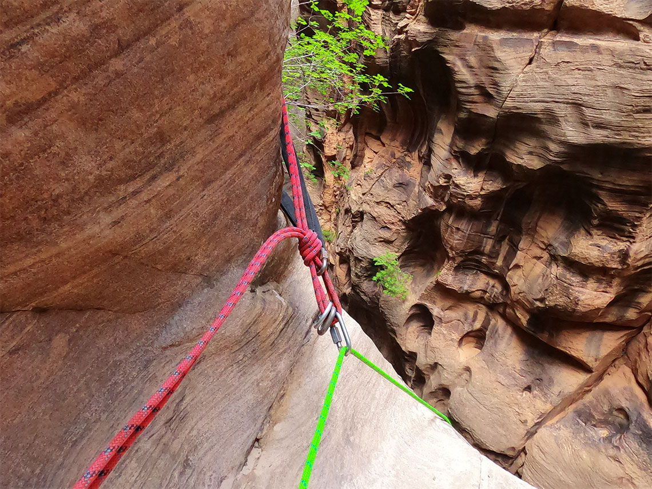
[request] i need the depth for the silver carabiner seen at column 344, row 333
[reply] 58.6 centimetres
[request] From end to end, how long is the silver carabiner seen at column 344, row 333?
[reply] 7.0 centimetres
